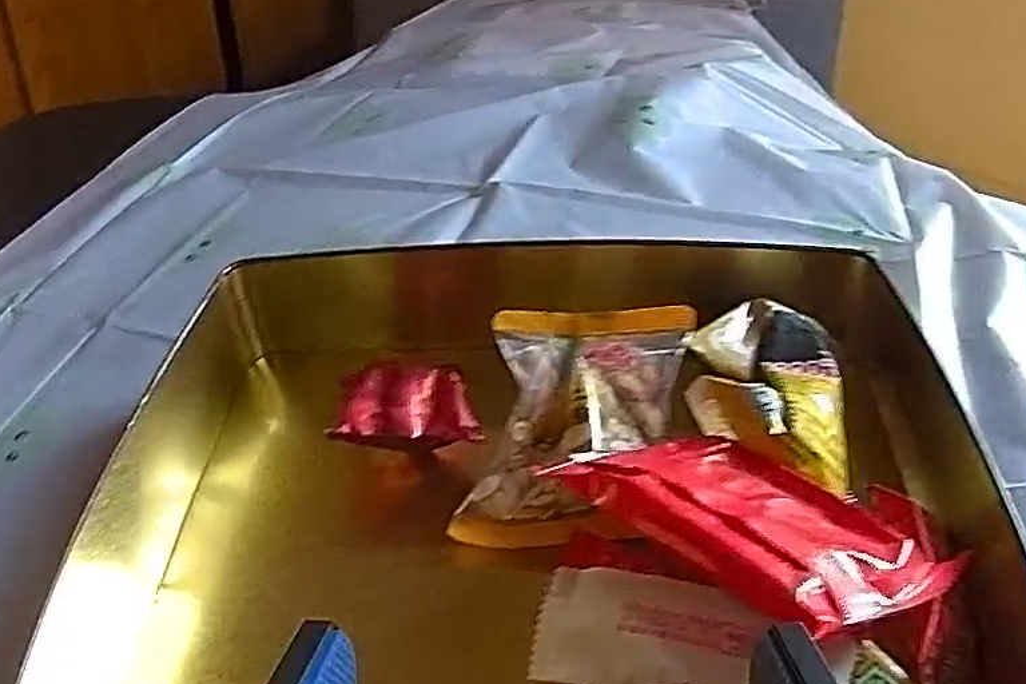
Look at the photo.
Pushing the long red packet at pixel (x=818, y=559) to the small dark red wrapper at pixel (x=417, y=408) moves it, in depth from the camera, farther
In the photo, the small dark red wrapper appears, relative to the long red packet, more to the left.
The vertical direction in the picture that takes the small dark red wrapper to the long red packet is down.
